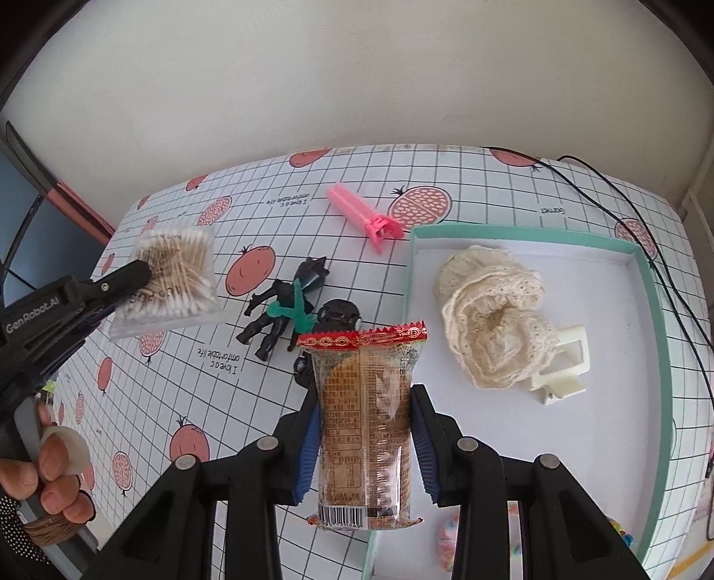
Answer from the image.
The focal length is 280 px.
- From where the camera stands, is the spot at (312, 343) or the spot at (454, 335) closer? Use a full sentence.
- The spot at (312, 343) and the spot at (454, 335) differ in depth, and the closer of them is the spot at (312, 343).
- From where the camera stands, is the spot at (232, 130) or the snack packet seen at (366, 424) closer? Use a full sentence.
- The spot at (232, 130) and the snack packet seen at (366, 424) differ in depth, and the closer of them is the snack packet seen at (366, 424).
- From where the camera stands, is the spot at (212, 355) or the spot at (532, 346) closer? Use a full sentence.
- The spot at (212, 355) and the spot at (532, 346) differ in depth, and the closer of them is the spot at (532, 346).
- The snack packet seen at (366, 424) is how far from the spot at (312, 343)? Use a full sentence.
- From the spot at (312, 343) to the snack packet seen at (366, 424) it is 41 millimeters.
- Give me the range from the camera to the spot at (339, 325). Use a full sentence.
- The z-distance from the camera to the spot at (339, 325) is 213 millimeters.
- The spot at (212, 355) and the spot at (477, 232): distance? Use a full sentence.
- From the spot at (212, 355) to the spot at (477, 232) it is 286 millimeters.
